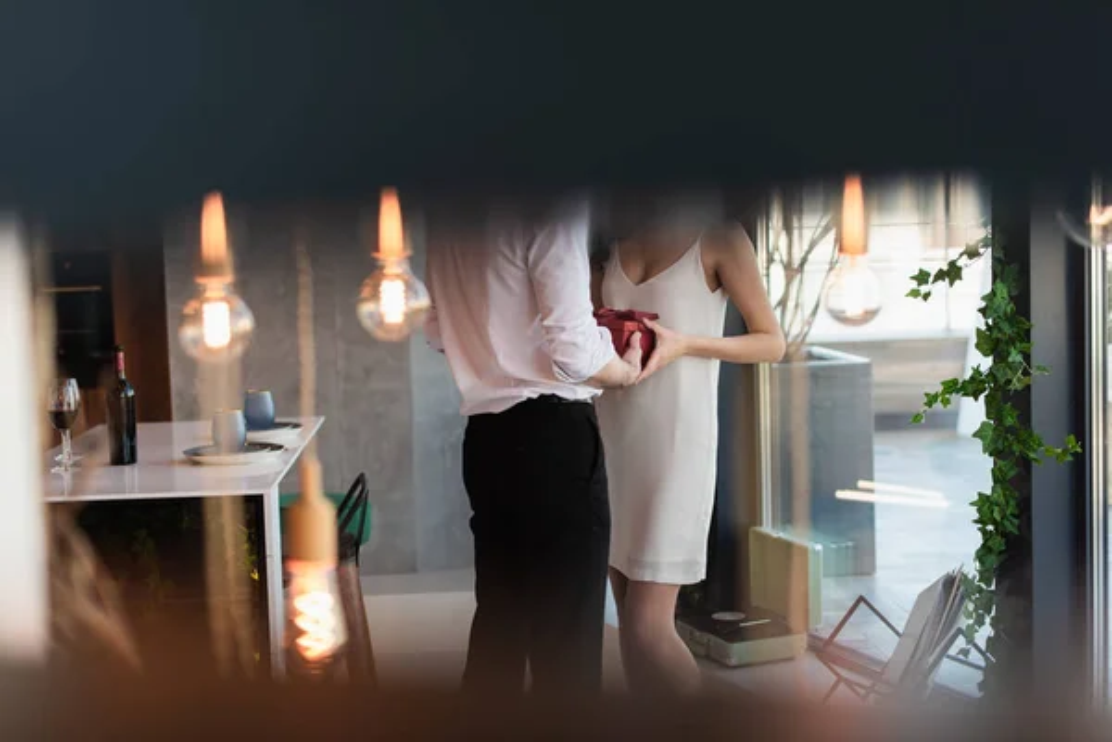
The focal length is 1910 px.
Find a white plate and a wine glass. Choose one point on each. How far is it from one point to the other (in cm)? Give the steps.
White plate: pixel (234, 457), depth ~ 489.3 cm
Wine glass: pixel (63, 418), depth ~ 480.4 cm
Offset across the image ~ 42.7 cm
Depth offset = 489.3 - 480.4 = 8.9 cm
Straight-line distance = sqrt(offset across the image**2 + depth offset**2) = sqrt(42.7**2 + 8.9**2) = 43.6 cm
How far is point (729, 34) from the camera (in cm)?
424.3
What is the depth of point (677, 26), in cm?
423.1
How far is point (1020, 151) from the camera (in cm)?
427.8
